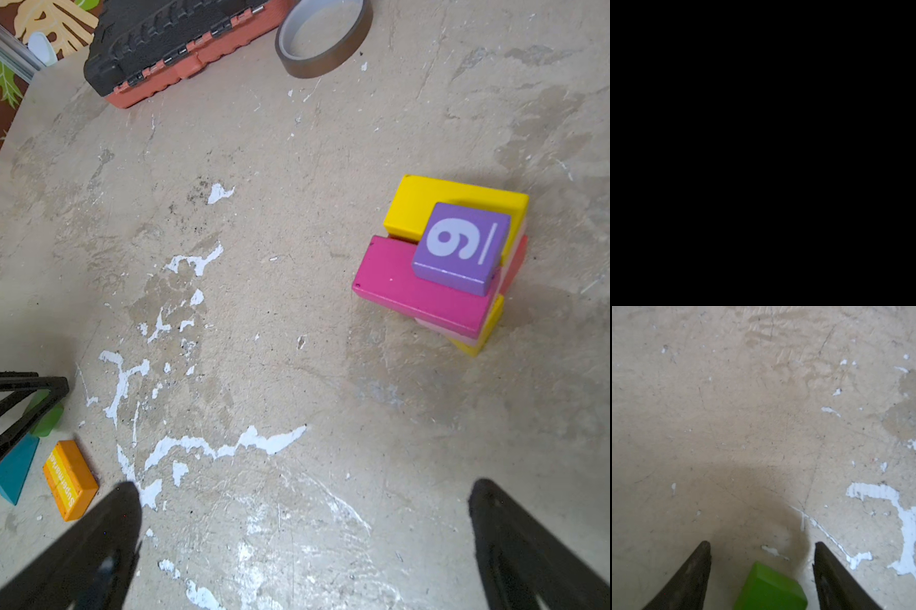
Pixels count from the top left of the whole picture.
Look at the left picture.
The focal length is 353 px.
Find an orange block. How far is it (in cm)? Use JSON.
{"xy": [71, 478], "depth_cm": 28.8}
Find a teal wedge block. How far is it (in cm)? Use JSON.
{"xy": [12, 475], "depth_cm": 32.7}
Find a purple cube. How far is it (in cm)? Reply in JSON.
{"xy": [460, 245], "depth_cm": 14.2}
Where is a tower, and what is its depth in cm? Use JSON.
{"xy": [426, 294], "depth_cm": 15.7}
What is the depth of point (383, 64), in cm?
28.9
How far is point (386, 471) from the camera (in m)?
0.199
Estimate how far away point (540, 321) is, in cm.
18.6
